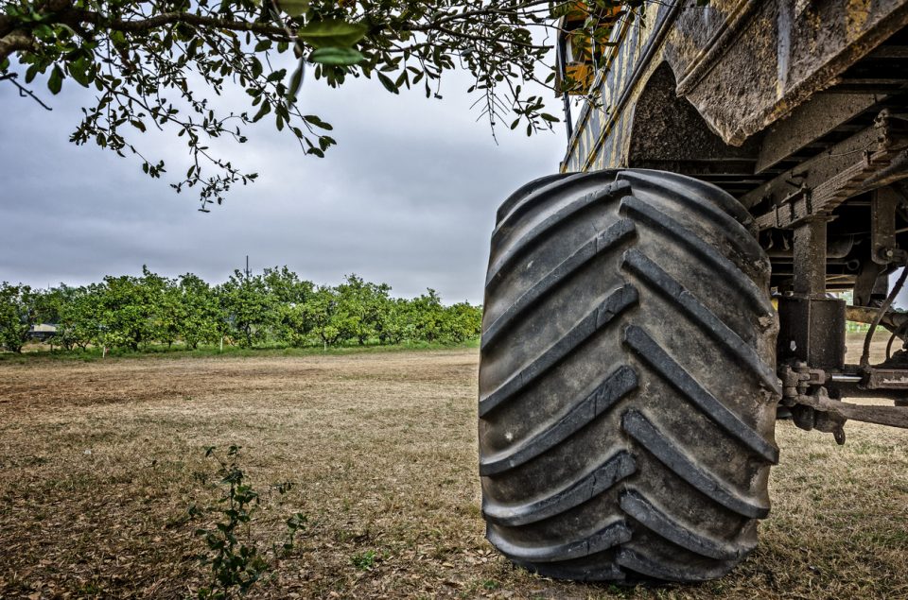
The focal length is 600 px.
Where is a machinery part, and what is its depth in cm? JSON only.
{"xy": [626, 380], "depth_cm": 211.3}
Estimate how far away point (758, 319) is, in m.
2.230
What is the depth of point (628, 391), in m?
2.115
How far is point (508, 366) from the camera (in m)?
2.289
